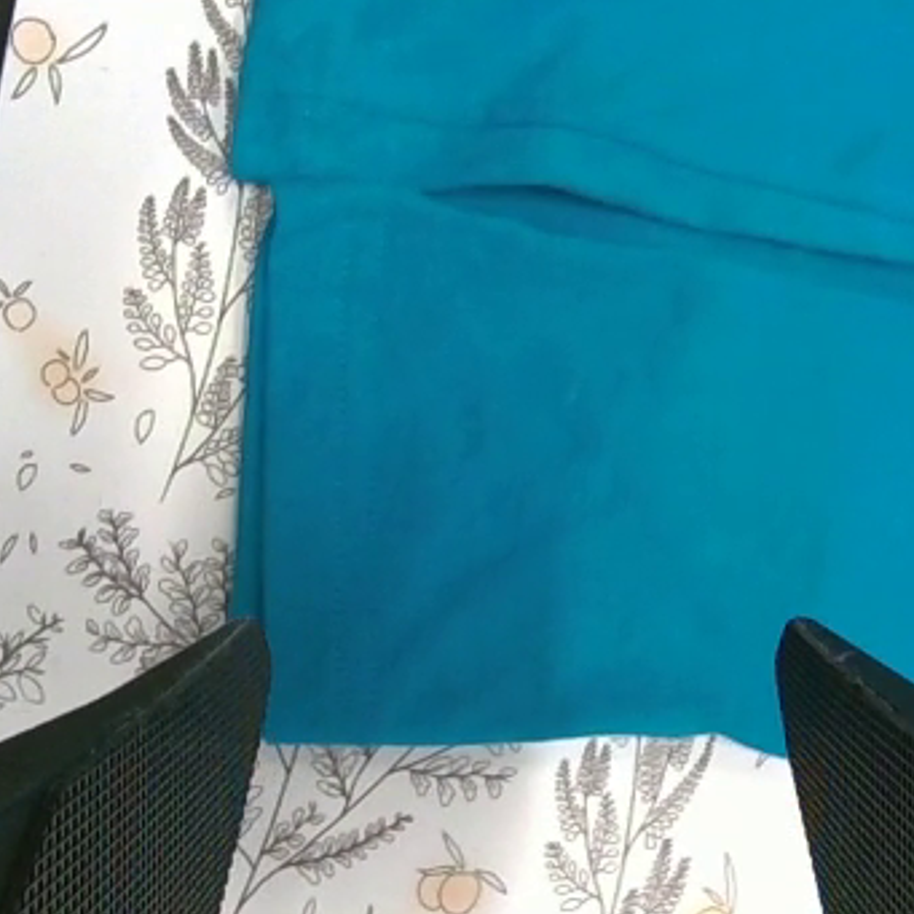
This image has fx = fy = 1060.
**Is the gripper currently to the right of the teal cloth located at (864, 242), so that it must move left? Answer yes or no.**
no

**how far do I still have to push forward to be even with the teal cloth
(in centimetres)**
12.0 cm

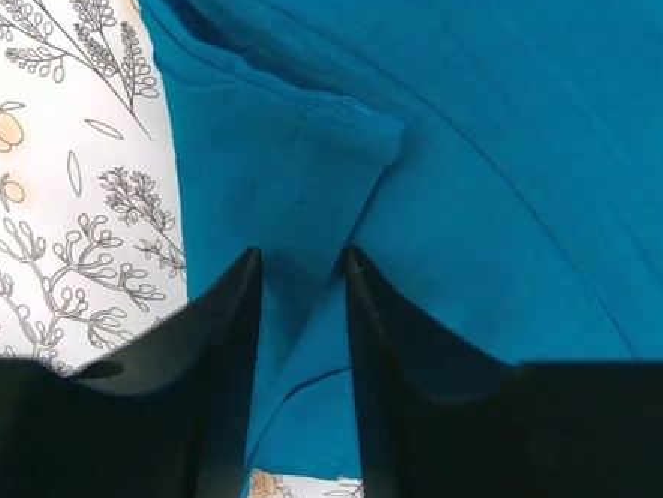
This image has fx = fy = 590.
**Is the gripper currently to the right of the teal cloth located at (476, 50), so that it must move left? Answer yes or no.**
no

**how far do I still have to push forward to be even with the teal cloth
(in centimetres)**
1.9 cm

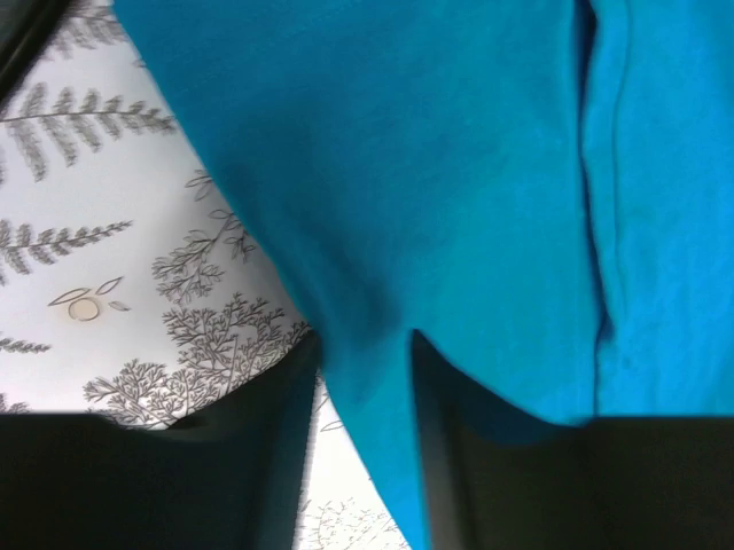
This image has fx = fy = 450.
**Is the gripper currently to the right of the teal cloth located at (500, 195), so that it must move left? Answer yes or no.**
no

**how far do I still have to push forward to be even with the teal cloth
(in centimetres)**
3.9 cm

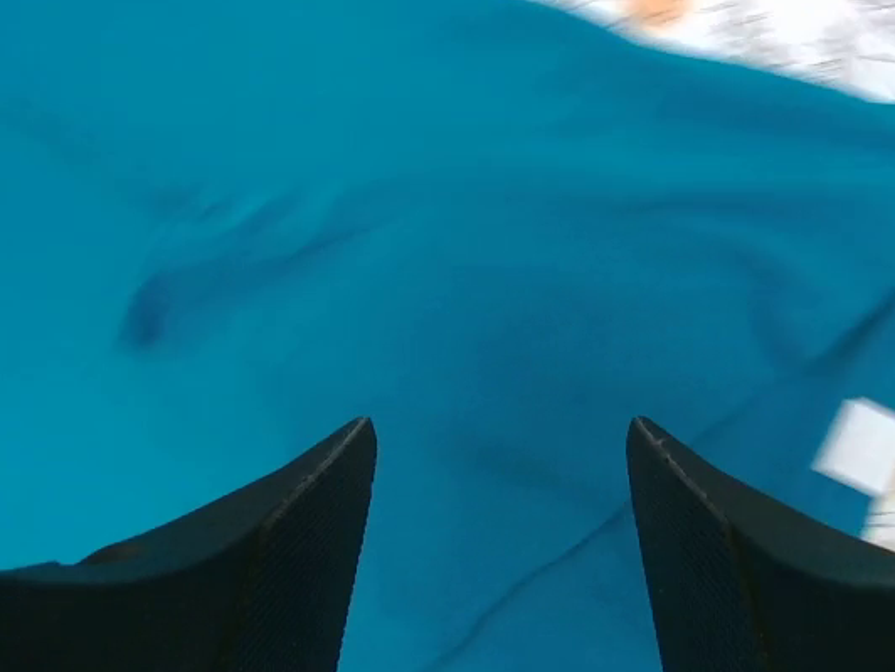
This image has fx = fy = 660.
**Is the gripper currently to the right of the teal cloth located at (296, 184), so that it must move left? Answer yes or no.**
yes

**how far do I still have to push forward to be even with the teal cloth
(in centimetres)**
10.7 cm

